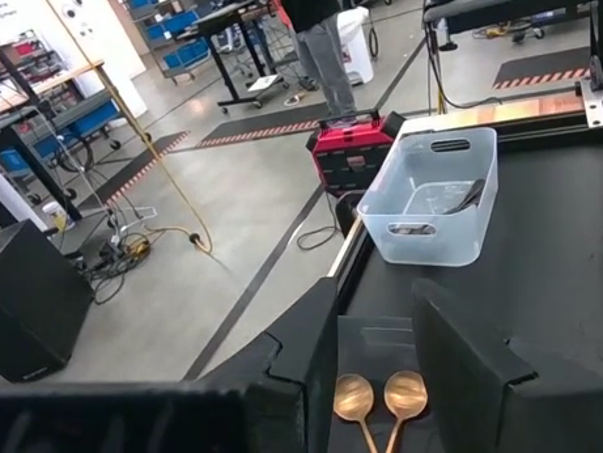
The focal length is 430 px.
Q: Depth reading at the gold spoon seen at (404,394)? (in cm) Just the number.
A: 35.5
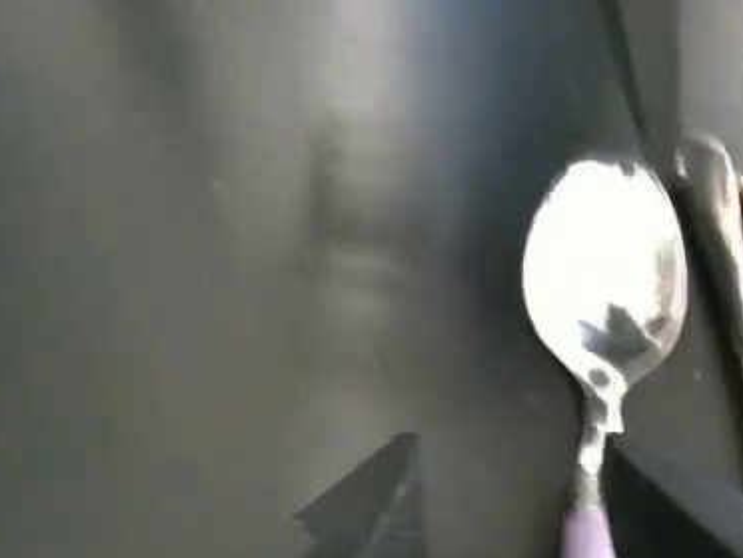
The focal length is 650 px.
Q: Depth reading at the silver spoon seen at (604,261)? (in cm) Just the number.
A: 14.9
